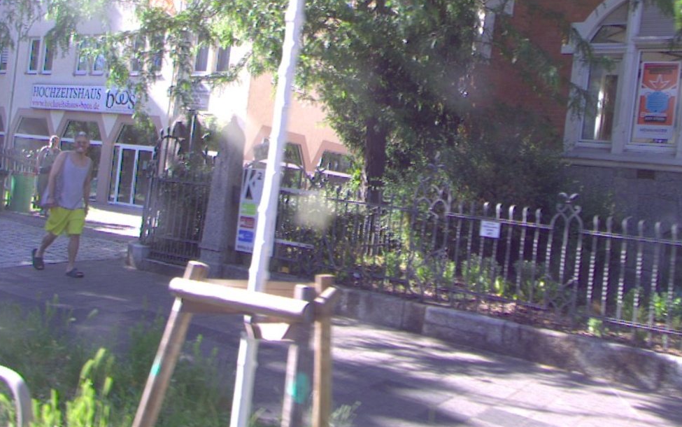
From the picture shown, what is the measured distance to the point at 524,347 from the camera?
255 inches

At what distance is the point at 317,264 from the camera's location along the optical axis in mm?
8709

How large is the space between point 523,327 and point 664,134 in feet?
22.1

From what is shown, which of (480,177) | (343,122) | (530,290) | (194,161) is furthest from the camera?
(343,122)

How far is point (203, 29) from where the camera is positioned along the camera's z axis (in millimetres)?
8622

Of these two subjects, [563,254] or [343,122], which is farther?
[343,122]

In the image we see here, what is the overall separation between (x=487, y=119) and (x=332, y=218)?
10.6ft

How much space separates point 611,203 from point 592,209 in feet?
1.98

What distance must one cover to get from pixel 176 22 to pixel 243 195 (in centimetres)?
221

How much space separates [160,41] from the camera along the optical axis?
9204mm

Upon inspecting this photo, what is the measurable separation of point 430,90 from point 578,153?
11.3 feet

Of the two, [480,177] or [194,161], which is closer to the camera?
[480,177]

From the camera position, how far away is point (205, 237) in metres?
8.92

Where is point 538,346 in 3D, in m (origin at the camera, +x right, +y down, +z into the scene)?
(1.88, 1.21, 6.40)

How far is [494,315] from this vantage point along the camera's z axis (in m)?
7.18

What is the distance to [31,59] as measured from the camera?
3167cm

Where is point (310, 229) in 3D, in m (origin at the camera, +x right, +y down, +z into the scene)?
(-0.41, 0.21, 9.69)

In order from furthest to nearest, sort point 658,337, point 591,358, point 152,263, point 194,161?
point 194,161
point 152,263
point 658,337
point 591,358

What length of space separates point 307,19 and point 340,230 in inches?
262

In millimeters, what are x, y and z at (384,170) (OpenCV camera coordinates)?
(835, -792, 13099)

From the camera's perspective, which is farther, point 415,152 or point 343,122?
point 343,122

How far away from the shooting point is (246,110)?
23.7 metres

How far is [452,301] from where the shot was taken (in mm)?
7176
